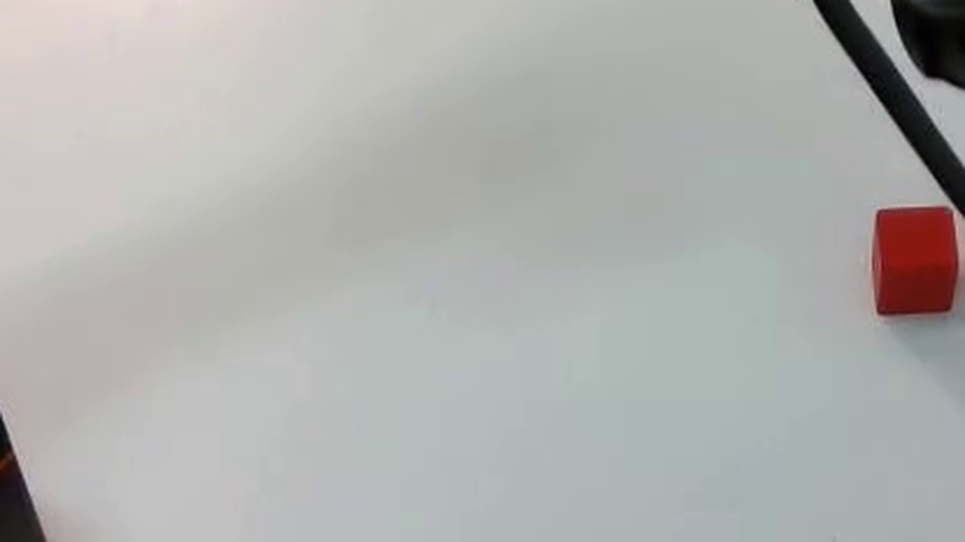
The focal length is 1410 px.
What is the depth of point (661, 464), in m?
0.524
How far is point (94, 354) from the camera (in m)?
0.579
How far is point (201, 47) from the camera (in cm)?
68.4
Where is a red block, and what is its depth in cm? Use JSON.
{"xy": [912, 261], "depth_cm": 53.0}
